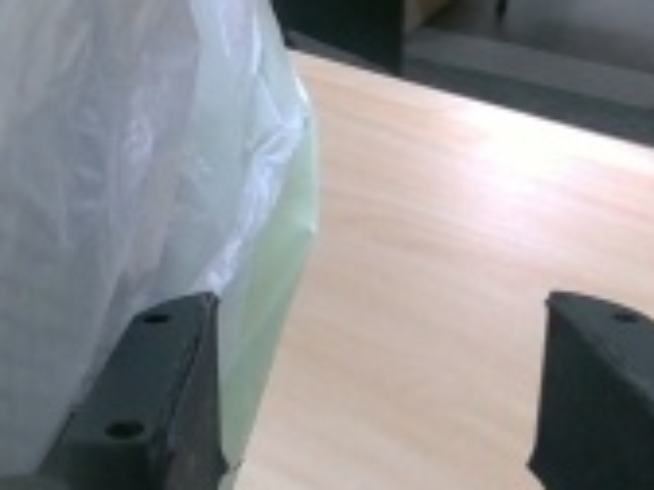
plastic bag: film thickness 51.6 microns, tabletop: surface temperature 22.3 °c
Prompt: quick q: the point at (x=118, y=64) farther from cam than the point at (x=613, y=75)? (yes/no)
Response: no

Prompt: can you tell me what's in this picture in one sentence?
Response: a dark two-jawed gripper is over a light wood-look tabletop, with a translucent whitish-green plastic bag filling the left side.

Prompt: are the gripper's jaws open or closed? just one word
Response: open

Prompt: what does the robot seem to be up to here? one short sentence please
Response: it seems to be handling or reaching around a plastic bag on a table, though the exact task isn't clear.

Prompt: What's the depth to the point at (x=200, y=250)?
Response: 126 mm

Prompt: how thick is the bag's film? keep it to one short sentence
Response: the bag's film is 51.6 microns thick.

